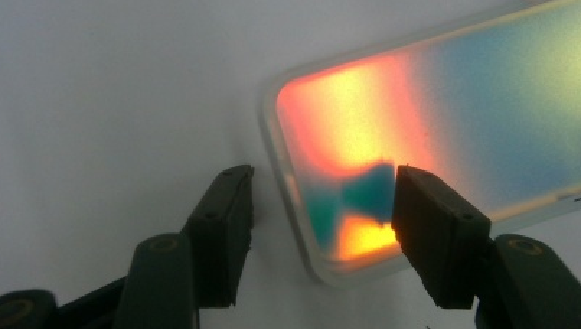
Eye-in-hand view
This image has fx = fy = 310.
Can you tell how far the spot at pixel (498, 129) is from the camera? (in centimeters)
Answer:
Around 11.6 cm.
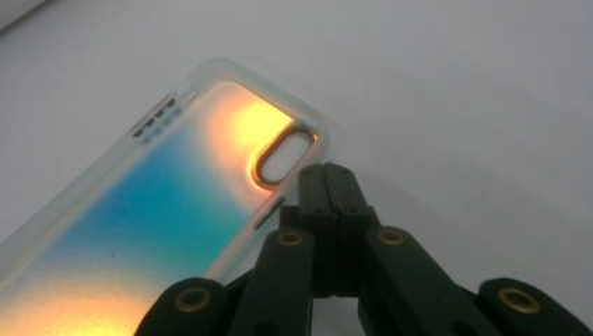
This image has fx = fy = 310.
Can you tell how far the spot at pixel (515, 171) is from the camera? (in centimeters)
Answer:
Around 11.8 cm.
